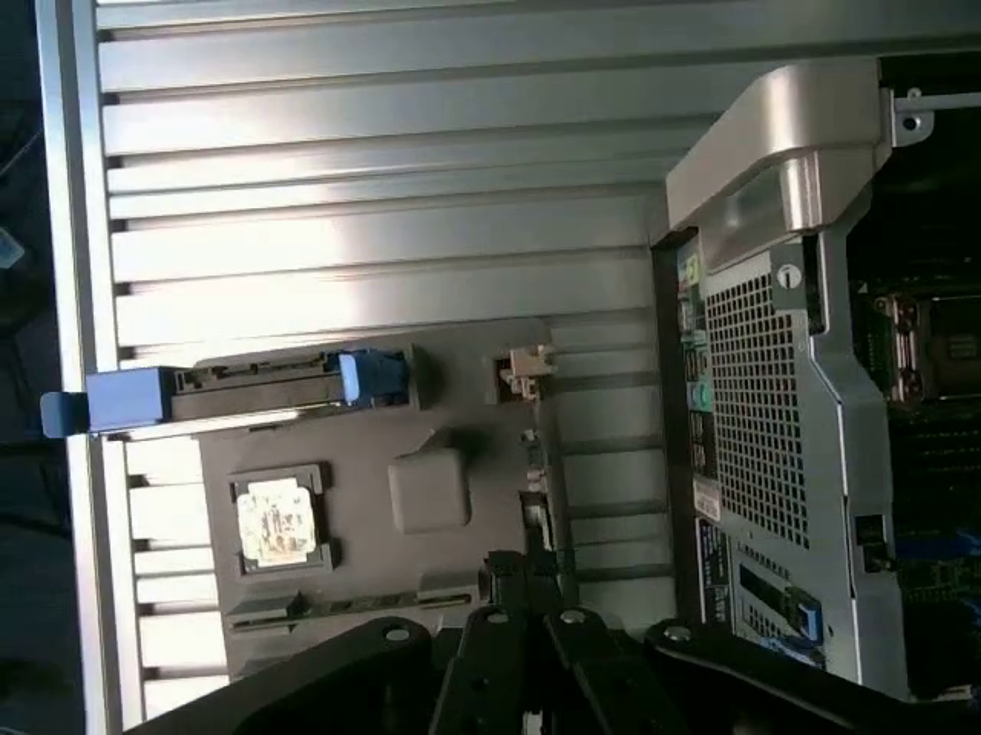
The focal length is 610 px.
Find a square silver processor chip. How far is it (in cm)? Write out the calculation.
Pixel: (278, 527)
Edge pixels: (271, 481), (281, 565)
Apparent size = √((281 − 271)² + (565 − 481)²) = 85 px
True size ≈ 4.9 cm
Depth = focal length × true size / apparent size = 610 × 4.9 / 85 = 35.2 cm
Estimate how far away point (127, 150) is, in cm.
37.4
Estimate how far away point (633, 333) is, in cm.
37.4
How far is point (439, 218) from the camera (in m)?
0.373
